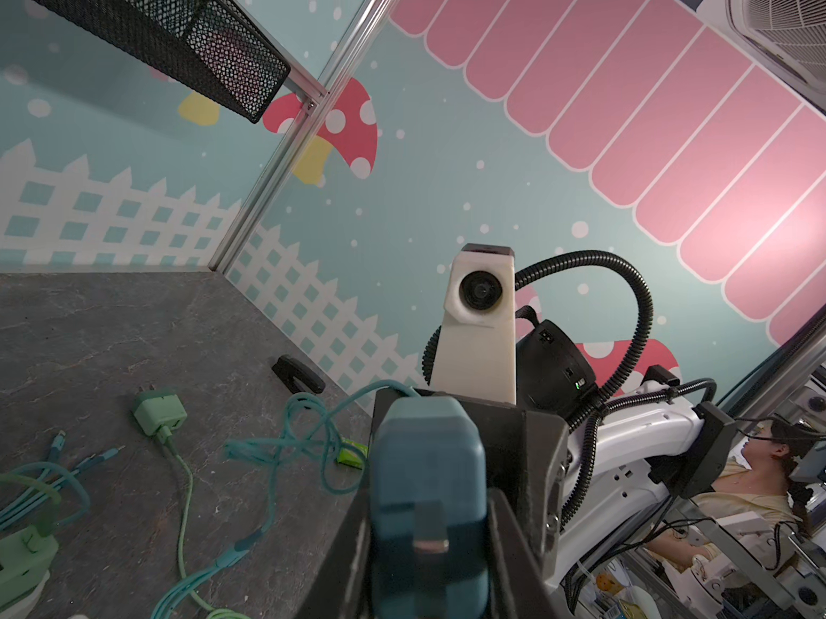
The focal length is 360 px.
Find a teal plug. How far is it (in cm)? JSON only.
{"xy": [160, 414], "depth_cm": 42.1}
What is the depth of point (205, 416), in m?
0.49
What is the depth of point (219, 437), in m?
0.48
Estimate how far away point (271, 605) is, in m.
0.37
